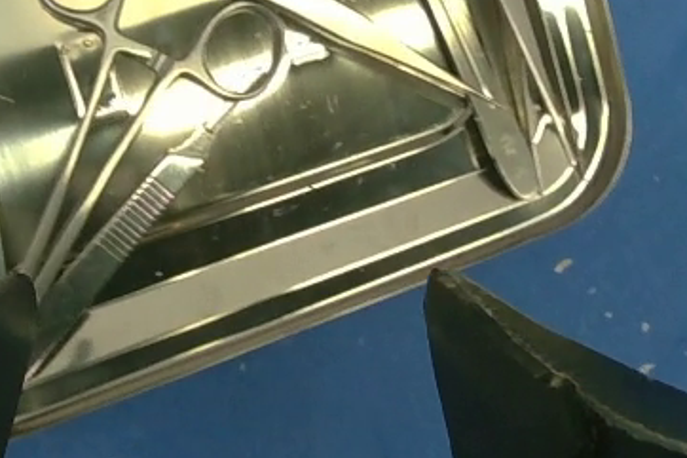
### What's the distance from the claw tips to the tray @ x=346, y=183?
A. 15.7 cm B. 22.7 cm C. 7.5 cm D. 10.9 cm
C

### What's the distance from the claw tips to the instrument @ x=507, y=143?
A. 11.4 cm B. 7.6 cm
A

